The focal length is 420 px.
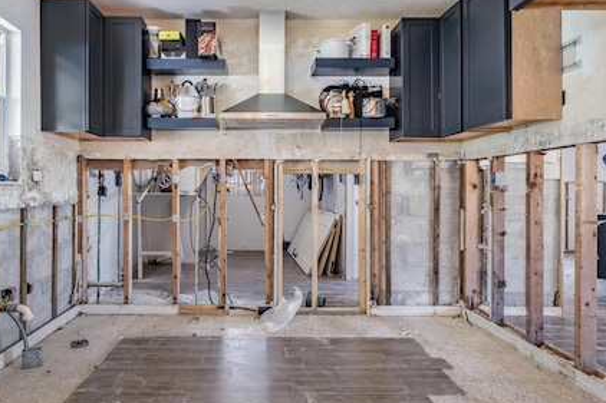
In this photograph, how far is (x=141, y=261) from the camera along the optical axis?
6.00 metres

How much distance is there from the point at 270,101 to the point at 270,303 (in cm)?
216

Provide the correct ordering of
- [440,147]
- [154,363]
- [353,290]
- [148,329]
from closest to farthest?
[154,363] → [148,329] → [440,147] → [353,290]

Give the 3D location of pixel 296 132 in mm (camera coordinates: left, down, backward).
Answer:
(86, -750, -4595)

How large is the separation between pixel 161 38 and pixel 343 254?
4.01m

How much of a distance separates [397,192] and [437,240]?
2.20 ft

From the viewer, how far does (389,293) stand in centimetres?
476

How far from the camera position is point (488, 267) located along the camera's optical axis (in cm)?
460

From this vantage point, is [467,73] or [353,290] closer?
[467,73]

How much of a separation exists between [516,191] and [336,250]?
2.72 m

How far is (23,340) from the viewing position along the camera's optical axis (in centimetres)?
304

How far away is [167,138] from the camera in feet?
14.7

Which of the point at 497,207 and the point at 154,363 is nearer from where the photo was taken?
the point at 154,363

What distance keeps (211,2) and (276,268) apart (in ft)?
9.19

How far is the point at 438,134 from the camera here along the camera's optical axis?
4364 mm

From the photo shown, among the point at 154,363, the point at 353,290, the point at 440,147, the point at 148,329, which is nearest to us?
the point at 154,363

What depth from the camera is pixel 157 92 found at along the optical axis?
4301 mm

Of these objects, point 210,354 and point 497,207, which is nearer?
point 210,354

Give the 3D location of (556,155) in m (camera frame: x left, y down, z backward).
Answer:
(-2.85, -0.52, -5.10)

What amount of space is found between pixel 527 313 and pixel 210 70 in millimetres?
3607

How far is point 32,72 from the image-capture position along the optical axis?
3.39 m

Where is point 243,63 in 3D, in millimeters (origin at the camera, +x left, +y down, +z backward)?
(661, -1501, -4530)

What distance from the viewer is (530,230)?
3.55 metres
